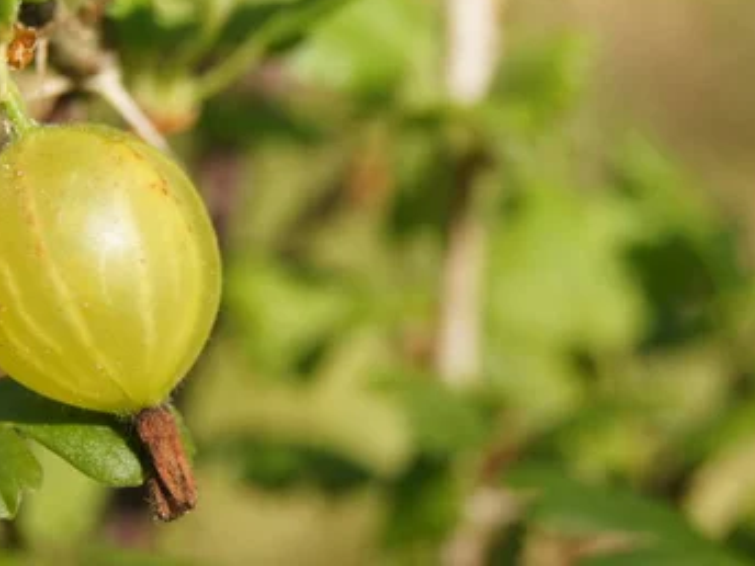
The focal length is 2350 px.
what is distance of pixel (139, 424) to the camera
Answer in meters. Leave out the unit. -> 0.15
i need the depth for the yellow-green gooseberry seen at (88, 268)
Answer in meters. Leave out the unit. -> 0.15
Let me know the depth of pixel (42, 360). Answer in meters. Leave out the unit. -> 0.15
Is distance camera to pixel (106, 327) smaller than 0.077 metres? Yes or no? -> No
